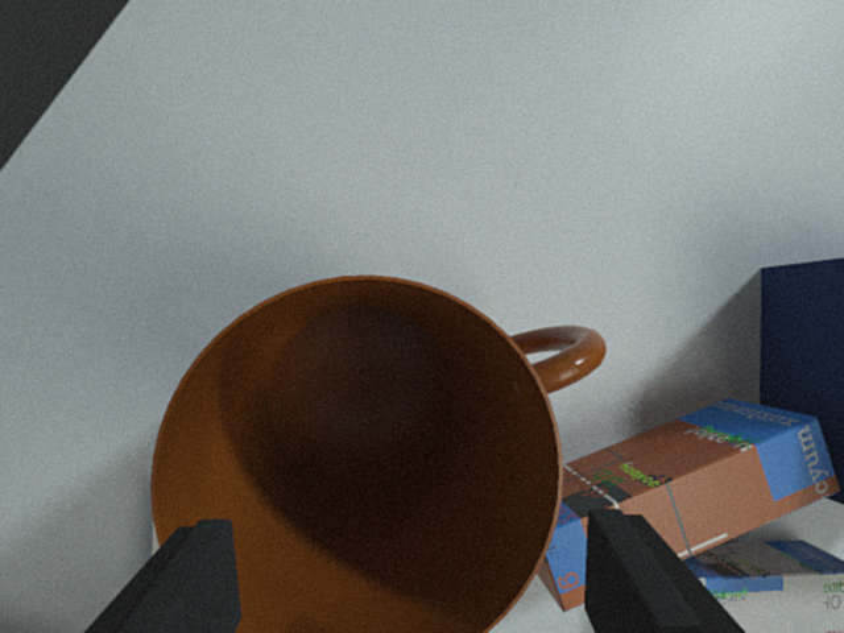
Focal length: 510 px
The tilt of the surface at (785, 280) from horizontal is 90°.
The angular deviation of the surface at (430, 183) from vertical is 90°.
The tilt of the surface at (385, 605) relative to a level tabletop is 89°.
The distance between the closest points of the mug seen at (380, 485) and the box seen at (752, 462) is 3.5 centimeters.
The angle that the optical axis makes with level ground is 83°.
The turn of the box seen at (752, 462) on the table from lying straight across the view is 19°.
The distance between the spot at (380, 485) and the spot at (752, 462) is 16.1 centimeters.
